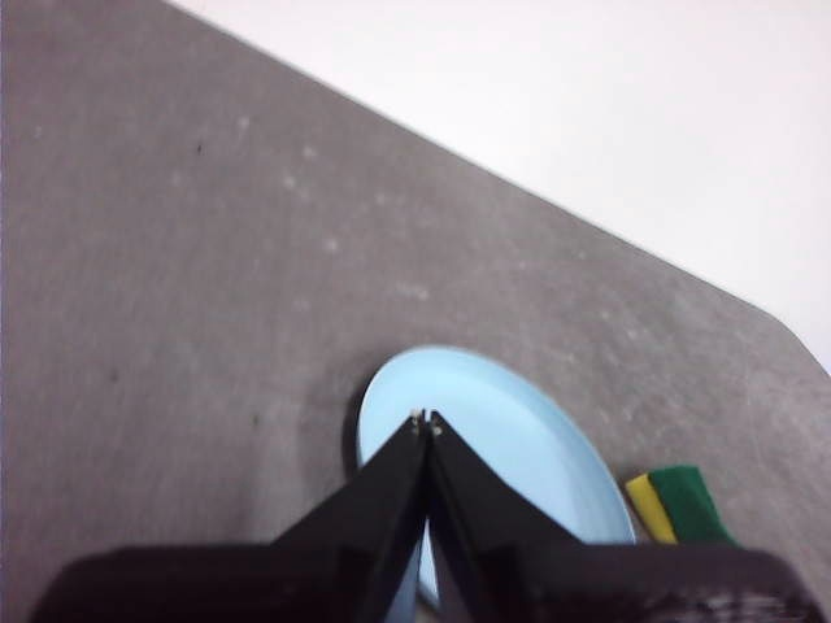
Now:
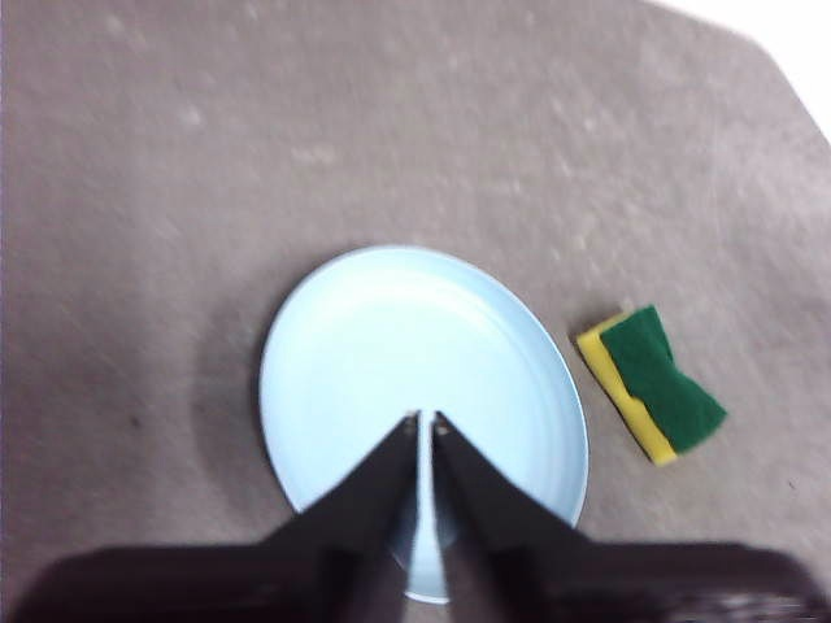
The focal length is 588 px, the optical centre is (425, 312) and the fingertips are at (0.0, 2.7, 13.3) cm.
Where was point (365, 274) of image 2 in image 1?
[440, 366]
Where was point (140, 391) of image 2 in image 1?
[263, 400]
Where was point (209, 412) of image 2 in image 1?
[311, 434]
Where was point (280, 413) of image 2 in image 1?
[367, 450]
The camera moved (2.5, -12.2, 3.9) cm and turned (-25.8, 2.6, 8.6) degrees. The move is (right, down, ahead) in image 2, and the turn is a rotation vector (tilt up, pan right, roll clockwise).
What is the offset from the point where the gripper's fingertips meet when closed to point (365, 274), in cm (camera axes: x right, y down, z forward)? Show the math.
Match in image 1: (440, 366)
Lens distortion: small
With the camera's turn undone = (440, 366) rotated by (25.8, -2.6, -8.6) degrees = (400, 92)
Parallax in y = 92 − 274 = -182 px
Pixels from centre = 92 − 312 = -220 px
Depth = (focal length × move down − pixels from centre × move ahead) ÷ parallax = (588 × (-12.2) − (-220) × 3.9) ÷ (-182) = (-7173.6 − (-858)) ÷ (-182) = -6315.6 ÷ (-182) = 34.7 cm
Right of the camera = (x − centre x) × depth ÷ focal length = (365 − 425) × 34.7 ÷ 588 = -3.5 cm
Down from the camera = (y − centre y) × depth ÷ focal length = (274 − 312) × 34.7 ÷ 588 = -2.2 cm
Offset = (right, down, depth) − fingertips = (-3.5, -2.2, 34.7) − (0.0, 2.7, 13.3) = (-3.5, -4.9, 21.4) cm
Between the fingers? no
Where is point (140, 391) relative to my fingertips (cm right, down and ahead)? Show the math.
Match in image 1: (263, 400)
Lens distortion: small
With the camera's turn undone = (263, 400) rotated by (25.8, -2.6, -8.6) degrees = (224, 157)
Parallax in y = 157 − 391 = -234 px
Pixels from centre = 157 − 312 = -155 px
Depth = (focal length × move down − pixels from centre × move ahead) ÷ parallax = (588 × (-12.2) − (-155) × 3.9) ÷ (-234) = (-7173.6 − (-604.5)) ÷ (-234) = -6569.1 ÷ (-234) = 28.1 cm
Right of the camera = (x − centre x) × depth ÷ focal length = (140 − 425) × 28.1 ÷ 588 = -13.6 cm
Down from the camera = (y − centre y) × depth ÷ focal length = (391 − 312) × 28.1 ÷ 588 = 3.8 cm
Offset = (right, down, depth) − fingertips = (-13.6, 3.8, 28.1) − (0.0, 2.7, 13.3) = (-13.6, 1.1, 14.8) cm
Between the fingers? no
